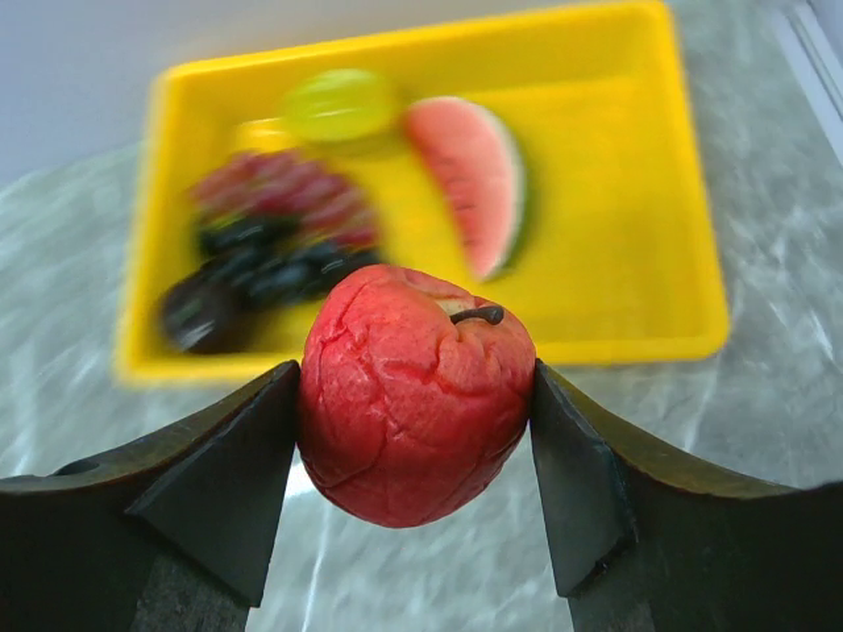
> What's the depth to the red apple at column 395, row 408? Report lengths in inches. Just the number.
4.5
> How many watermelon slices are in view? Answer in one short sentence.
There is one watermelon slice.
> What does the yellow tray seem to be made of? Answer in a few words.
Smooth, molded plastic
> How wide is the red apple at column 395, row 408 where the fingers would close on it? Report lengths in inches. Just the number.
2.3
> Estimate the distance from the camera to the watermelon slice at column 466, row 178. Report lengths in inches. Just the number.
14.3
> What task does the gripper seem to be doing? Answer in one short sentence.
It seems to be moving a piece of fruit into or out of a container.
